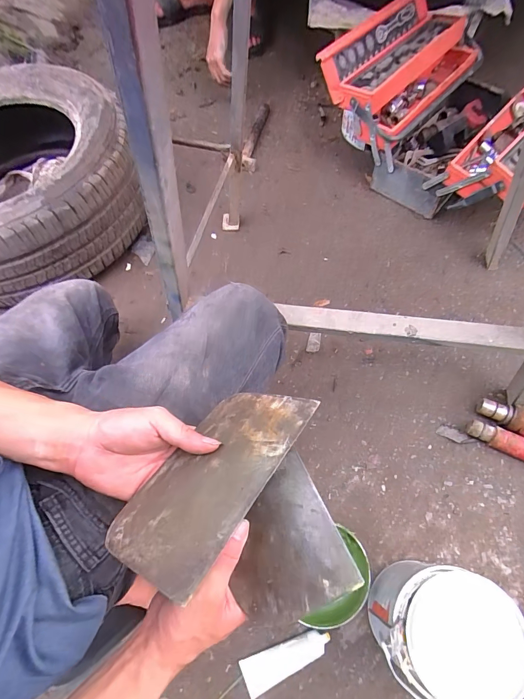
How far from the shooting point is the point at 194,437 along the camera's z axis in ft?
1.032

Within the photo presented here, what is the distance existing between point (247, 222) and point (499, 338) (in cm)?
69.9

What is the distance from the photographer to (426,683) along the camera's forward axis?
36.9 centimetres

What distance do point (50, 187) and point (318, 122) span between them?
2.696 feet

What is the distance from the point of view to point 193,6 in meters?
1.495

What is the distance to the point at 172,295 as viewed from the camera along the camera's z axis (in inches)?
23.69

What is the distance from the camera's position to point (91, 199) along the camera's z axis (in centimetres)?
82.8

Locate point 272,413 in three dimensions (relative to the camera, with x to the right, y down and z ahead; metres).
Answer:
(0.012, 0.065, 0.333)

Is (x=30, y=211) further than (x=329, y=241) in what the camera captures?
No

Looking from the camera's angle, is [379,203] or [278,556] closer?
[278,556]

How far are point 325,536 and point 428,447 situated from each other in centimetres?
49.2

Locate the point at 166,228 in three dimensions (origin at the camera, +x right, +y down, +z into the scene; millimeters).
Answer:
(-115, -145, 481)

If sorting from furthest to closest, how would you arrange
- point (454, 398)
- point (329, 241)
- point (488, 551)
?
point (329, 241) → point (454, 398) → point (488, 551)

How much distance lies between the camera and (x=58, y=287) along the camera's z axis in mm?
672

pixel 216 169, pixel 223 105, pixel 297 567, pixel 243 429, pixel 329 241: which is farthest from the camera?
pixel 223 105

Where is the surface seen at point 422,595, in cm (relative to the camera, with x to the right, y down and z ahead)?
(21.7, 33.5, 42.3)

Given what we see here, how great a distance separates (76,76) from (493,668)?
4.558 feet

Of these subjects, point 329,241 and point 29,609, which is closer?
point 29,609

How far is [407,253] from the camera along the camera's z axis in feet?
3.034

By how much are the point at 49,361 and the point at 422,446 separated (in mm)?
663

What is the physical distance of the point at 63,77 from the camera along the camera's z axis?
0.989 metres

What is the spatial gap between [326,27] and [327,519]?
1.451 meters

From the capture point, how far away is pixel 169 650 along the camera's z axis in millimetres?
253
